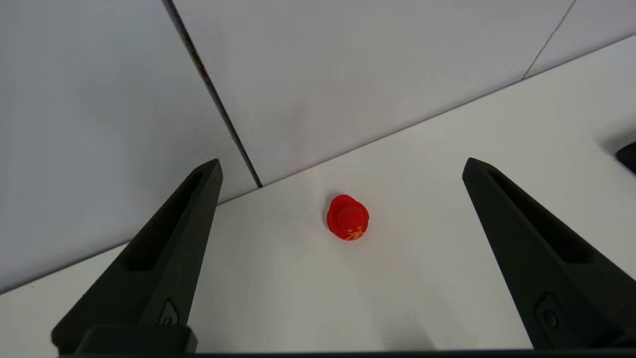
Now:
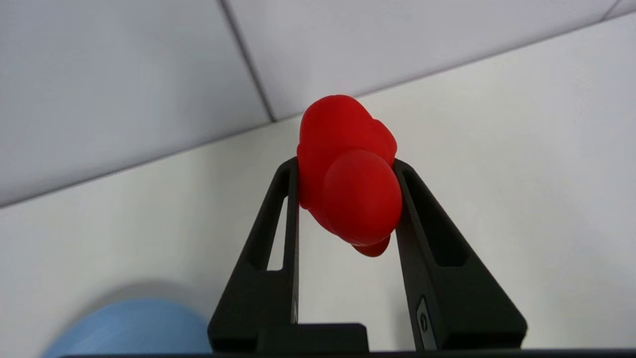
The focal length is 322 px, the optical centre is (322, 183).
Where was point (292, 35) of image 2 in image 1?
[275, 118]
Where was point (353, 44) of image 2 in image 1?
[326, 118]
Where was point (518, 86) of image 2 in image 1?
[467, 137]
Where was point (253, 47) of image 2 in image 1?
[243, 131]
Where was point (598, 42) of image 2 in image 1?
[524, 96]
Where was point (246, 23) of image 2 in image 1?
[237, 114]
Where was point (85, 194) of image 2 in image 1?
[84, 272]
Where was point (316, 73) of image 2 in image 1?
[296, 144]
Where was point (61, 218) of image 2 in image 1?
[60, 299]
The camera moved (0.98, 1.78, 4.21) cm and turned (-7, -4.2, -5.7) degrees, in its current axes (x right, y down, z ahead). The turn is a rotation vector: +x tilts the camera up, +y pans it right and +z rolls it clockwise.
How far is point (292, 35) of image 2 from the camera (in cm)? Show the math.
Match in image 1: (275, 118)
Lens distortion: small
Corrected for the turn = (275, 118) rotated by (7, 4.2, 5.7) degrees = (307, 73)
Shift in y = 73 − 35 = 38 px
Pixels from centre = 73 − 183 = -110 px
Depth = (focal length × move down − pixels from centre × move ahead) ÷ shift = (322 × 1.78 − (-110) × 4.21) ÷ 38 = (573.16 − (-463.1)) ÷ 38 = 1036.26 ÷ 38 = 27.3 cm
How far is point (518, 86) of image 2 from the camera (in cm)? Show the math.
Match in image 1: (467, 137)
Lens distortion: small
Corrected for the turn = (467, 137) rotated by (7, 4.2, 5.7) degrees = (506, 110)
Shift in y = 110 − 86 = 24 px
Pixels from centre = 110 − 183 = -73 px
Depth = (focal length × move down − pixels from centre × move ahead) ÷ shift = (322 × 1.78 − (-73) × 4.21) ÷ 24 = (573.16 − (-307.33)) ÷ 24 = 880.49 ÷ 24 = 36.7 cm
